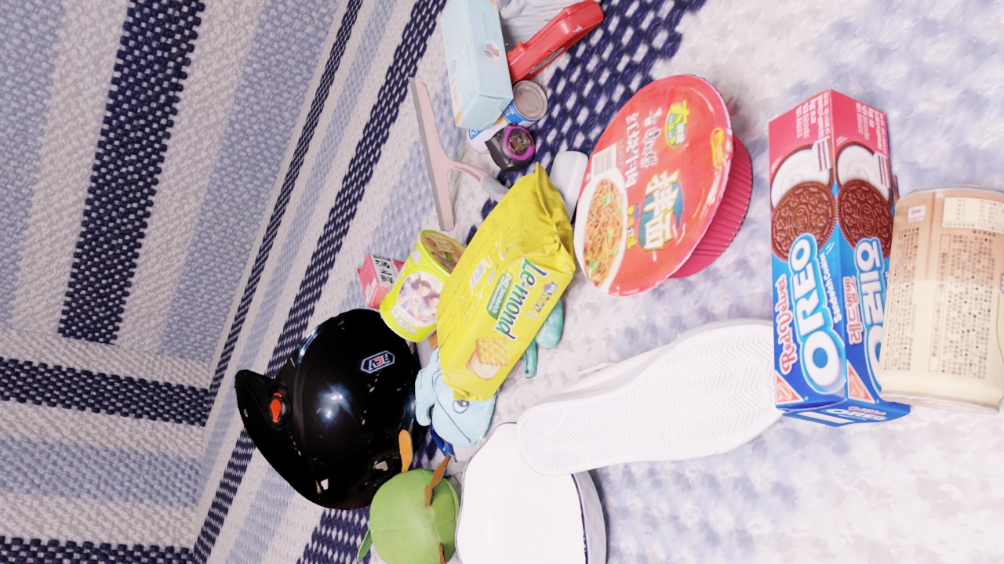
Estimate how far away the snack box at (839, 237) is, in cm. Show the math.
Edge pixels: (822, 92), (844, 424)
True span ≈ 21.3 cm
Span in pixels = √((844 - 822)² + (424 - 92)²) = 333 px
Focal length ≈ 720 px
Depth = focal length · true span / span in pixels = 720 · 21.3 / 333 = 46.1 cm
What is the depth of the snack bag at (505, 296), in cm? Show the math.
Edge pixels: (561, 194), (443, 379)
True span ≈ 24.3 cm
Span in pixels = √((561 - 443)² + (379 - 194)²) = 219 px
Depth = focal length · true span / span in pixels = 720 · 24.3 / 219 = 79.9 cm
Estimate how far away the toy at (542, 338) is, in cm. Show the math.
Edge pixels: (564, 312), (523, 374)
True span ≈ 8.1 cm
Span in pixels = √((564 - 523)² + (374 - 312)²) = 74 px
Depth = focal length · true span / span in pixels = 720 · 8.1 / 74 = 78.8 cm
